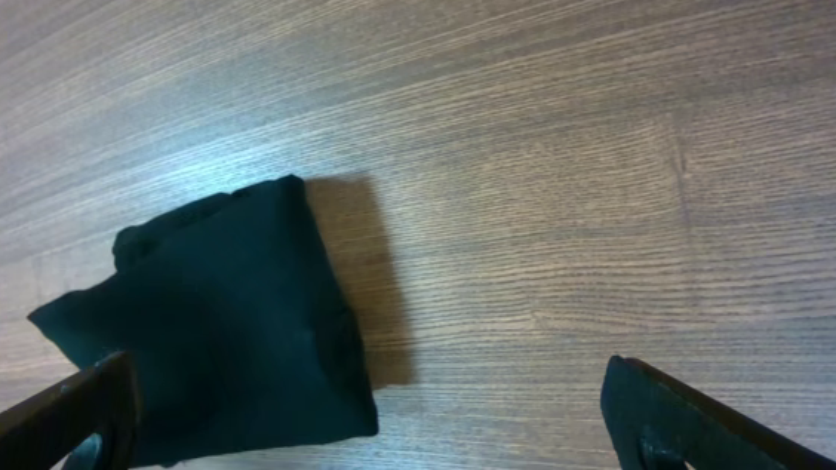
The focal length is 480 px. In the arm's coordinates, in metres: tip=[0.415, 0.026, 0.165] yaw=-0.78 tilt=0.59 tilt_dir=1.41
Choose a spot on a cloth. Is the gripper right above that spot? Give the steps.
Cloth: at (220, 304)
Going straight down, the gripper lands at: (501, 279)
Offset right in the picture ≈ -0.139 m
Offset up in the picture ≈ -0.013 m
Picture right, in the arm's axes = (cos(yaw), sin(yaw)) = (cos(-0.78), sin(-0.78)) = (0.711, -0.703)
Picture up, in the arm's axes = (-sin(yaw), cos(yaw)) = (0.703, 0.711)
Move = offset right × picture right + offset up × picture up = -0.139 × (0.711, -0.703) + (-0.013) × (0.703, 0.711) = (-0.108, 0.088) m
New position = tip + move = (0.415, 0.026) + (-0.108, 0.088) = (0.307, 0.114) m
Distance to move = √((-0.108)² + 0.088²) = 0.139 m
Lined up (within 0.02 m)? 0.139 ≥ 0.02, so no
